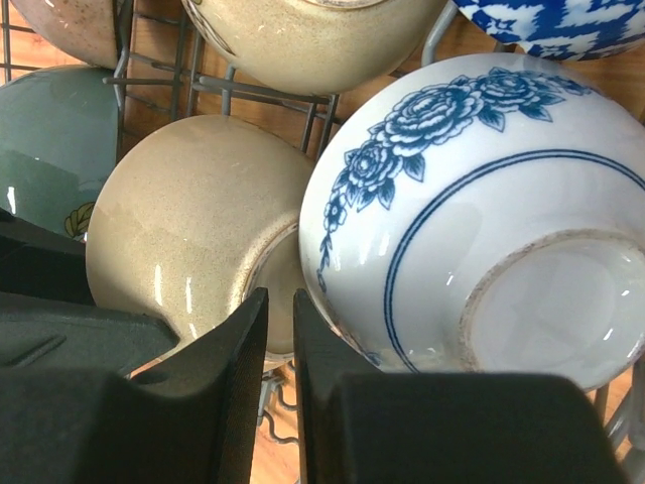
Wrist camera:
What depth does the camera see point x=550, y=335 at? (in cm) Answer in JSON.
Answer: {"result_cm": 10.5}
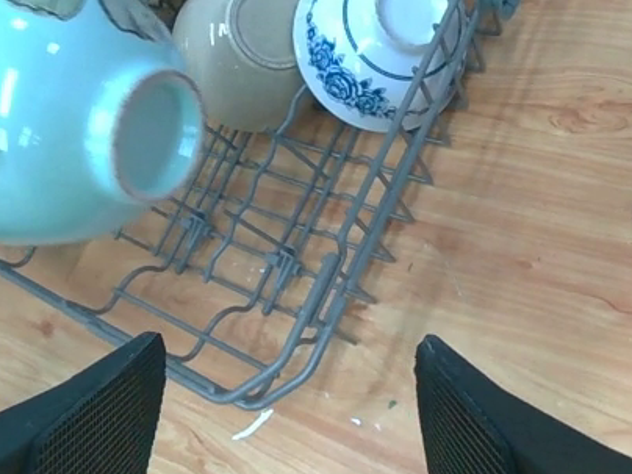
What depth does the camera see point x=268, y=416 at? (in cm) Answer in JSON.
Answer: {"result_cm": 43.8}
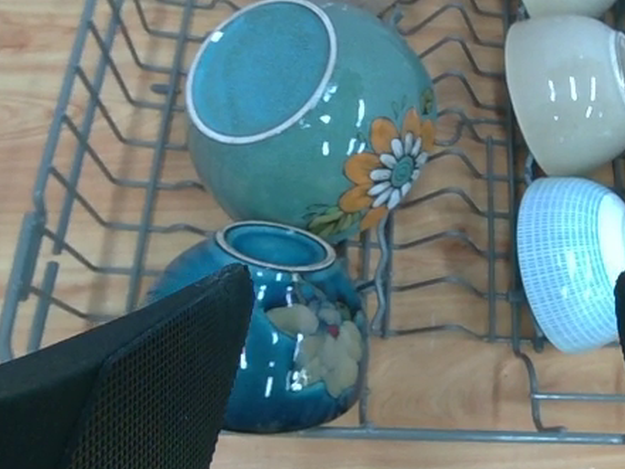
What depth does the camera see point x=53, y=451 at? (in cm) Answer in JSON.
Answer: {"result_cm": 8.1}
